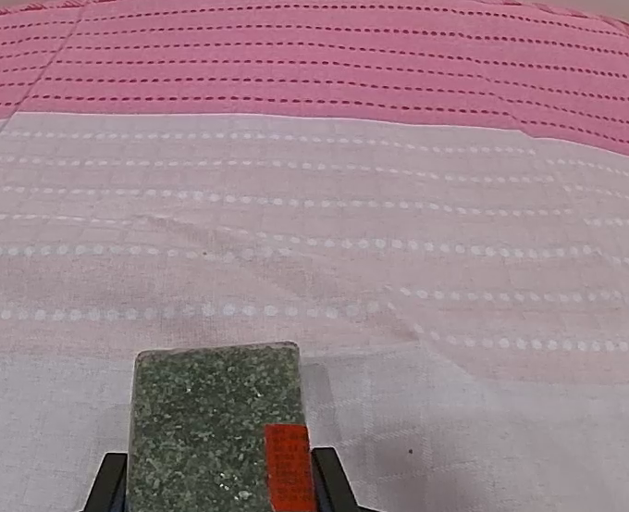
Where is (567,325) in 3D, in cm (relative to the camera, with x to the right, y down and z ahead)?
(7.9, 1.9, 16.2)

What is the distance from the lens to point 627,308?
171 millimetres

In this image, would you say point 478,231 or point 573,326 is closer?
point 573,326

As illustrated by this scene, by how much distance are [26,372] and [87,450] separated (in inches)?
1.18

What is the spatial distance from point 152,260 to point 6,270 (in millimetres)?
46

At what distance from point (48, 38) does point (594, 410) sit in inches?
12.32

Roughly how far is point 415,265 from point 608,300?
0.069m

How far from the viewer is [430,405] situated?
13.7 centimetres

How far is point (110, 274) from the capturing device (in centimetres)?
15.8

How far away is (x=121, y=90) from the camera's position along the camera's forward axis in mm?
241

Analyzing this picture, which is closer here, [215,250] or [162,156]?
[215,250]

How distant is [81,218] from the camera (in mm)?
175

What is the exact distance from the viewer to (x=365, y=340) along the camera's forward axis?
0.491ft

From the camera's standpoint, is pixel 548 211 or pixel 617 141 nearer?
pixel 548 211

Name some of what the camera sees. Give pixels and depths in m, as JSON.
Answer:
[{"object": "speckled block", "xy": [211, 482], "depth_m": 0.094}, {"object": "cloth", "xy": [406, 249], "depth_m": 0.178}]

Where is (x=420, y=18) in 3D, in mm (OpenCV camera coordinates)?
(65, -137, 305)

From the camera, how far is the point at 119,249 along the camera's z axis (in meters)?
0.165

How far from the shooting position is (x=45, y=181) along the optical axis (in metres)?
0.189
